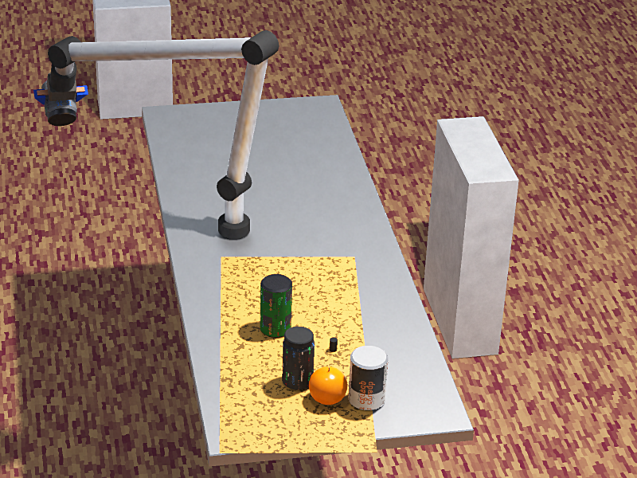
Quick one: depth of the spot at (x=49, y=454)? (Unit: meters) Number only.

4.26

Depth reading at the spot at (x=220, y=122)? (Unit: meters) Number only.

4.11

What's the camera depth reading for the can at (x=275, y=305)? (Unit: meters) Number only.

3.31

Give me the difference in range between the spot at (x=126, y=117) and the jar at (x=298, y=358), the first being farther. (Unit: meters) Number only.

2.61

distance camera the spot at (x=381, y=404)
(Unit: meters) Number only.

3.17

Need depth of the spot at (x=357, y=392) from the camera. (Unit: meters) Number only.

3.15

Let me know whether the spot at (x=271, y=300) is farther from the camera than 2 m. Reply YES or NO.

YES

